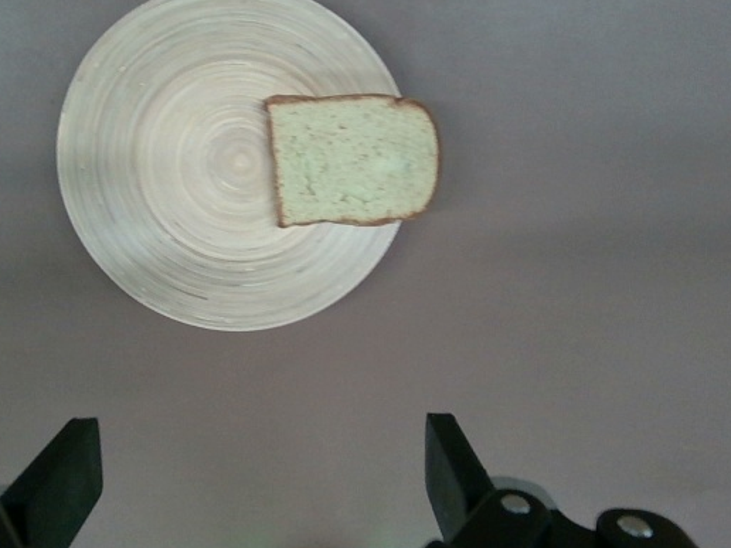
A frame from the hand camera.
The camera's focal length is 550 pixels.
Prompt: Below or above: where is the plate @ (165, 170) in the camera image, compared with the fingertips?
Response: above

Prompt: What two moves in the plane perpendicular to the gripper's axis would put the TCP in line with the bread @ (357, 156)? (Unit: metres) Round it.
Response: 0.06 metres to the right and 0.09 metres up

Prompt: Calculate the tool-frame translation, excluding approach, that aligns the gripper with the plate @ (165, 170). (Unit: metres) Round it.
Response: 0.11 metres to the left and 0.08 metres up

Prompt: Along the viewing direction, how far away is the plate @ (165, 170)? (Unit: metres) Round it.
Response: ~0.50 metres

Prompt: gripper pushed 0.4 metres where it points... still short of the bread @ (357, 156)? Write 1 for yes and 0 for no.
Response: 0

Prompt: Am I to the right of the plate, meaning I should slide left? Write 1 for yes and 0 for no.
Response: 1

